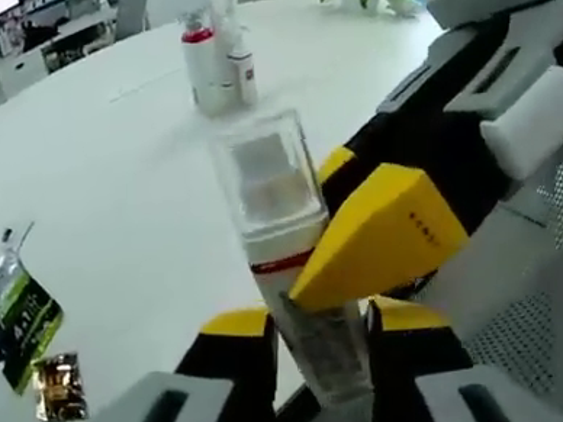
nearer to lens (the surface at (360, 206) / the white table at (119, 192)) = the surface at (360, 206)
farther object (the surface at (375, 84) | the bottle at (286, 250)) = the surface at (375, 84)
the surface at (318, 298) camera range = 78mm
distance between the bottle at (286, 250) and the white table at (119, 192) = 322mm
